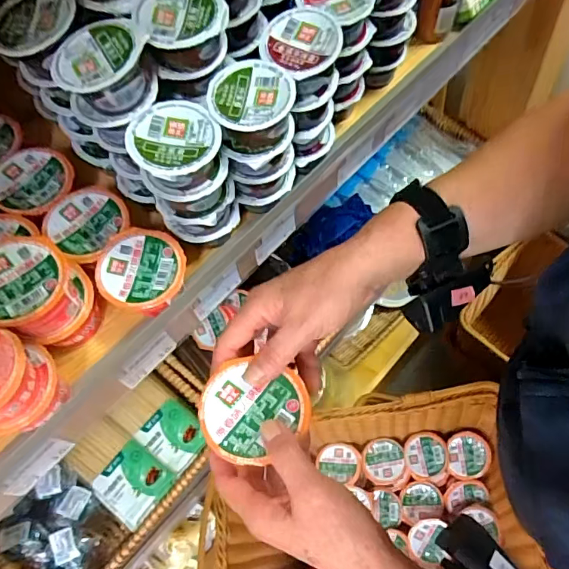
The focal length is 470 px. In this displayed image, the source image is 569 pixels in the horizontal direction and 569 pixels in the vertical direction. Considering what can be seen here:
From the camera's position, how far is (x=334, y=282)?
1.043 feet

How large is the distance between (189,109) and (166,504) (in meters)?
0.530

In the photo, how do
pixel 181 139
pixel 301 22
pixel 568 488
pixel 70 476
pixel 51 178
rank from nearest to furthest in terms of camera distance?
pixel 568 488 < pixel 181 139 < pixel 301 22 < pixel 51 178 < pixel 70 476

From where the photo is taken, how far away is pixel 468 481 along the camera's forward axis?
2.367ft

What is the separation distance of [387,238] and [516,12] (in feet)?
1.832

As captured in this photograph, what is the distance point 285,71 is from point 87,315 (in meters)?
0.263

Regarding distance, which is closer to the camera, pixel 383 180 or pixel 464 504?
pixel 464 504

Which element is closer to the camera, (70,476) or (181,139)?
(181,139)

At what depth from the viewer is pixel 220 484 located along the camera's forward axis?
320 millimetres

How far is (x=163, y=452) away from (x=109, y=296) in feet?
1.196

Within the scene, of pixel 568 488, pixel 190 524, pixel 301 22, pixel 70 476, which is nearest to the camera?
pixel 568 488

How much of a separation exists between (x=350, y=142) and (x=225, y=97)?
171 mm

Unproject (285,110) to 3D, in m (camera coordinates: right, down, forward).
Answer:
(0.004, -0.134, 0.400)

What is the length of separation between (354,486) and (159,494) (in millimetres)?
309

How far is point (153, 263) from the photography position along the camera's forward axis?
17.40 inches

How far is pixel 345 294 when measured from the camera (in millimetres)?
318

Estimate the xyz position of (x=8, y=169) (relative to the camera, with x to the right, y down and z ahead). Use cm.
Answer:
(-25.8, -10.3, 50.4)

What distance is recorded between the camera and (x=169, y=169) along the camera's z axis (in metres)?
0.383

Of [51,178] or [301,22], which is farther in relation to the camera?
[51,178]

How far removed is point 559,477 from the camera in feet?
0.796

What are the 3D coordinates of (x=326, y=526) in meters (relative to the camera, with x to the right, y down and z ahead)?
(0.026, 0.148, 0.267)

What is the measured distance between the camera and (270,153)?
41.9 cm

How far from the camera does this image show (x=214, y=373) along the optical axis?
0.337 m
